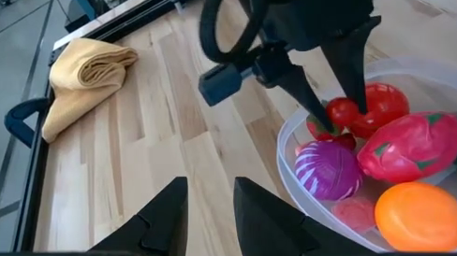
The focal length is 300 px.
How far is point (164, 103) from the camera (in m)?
0.461
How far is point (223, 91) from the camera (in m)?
0.237
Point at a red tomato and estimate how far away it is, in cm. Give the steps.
Pixel: (341, 108)
Opposite edges: (331, 100), (352, 122)
Apparent size = √((352 − 331)² + (122 − 100)²) = 30 px
Real size ≈ 2.6 cm
Depth = focal length × real size / apparent size = 300 × 2.6 / 30 = 26.0 cm
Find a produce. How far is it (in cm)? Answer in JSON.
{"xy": [420, 213], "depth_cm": 19.4}
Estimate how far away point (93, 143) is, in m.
0.475
